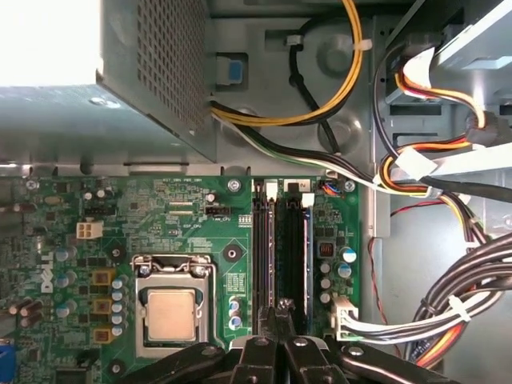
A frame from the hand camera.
1. What's the distance to the processor socket at (171, 308) from the camera position, in centimetres? Just the number.
20
2. Is the processor socket at (171, 308)'s width under 7.6 cm?
yes
